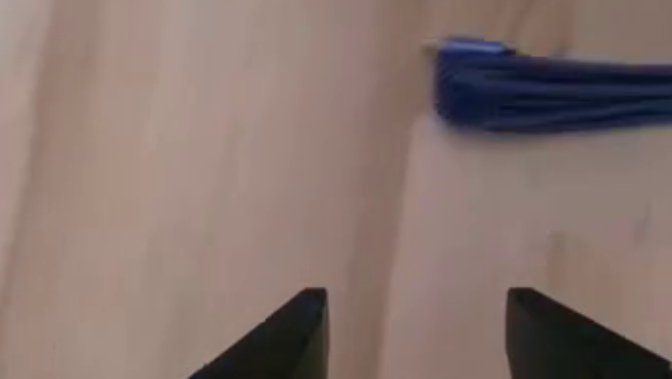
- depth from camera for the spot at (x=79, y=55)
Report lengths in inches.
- 9.4in
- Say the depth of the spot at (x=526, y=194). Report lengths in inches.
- 7.7in
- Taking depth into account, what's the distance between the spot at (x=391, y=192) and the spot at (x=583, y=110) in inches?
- 2.5in
